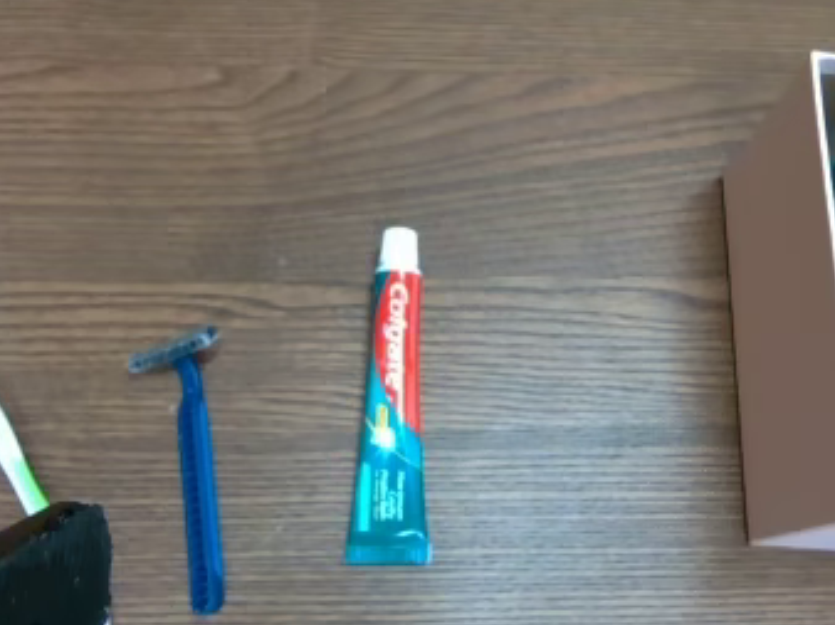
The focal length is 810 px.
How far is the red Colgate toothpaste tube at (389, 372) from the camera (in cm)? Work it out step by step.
Real size ≈ 14.4 cm
Opposite edges: (389, 228), (389, 564)
Apparent size = 564 − 228 = 336 px
Distance = focal length × real size / apparent size = 810 × 14.4 / 336 = 34.7 cm
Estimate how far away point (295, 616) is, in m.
0.317
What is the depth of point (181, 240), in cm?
37.7
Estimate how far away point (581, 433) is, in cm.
35.8
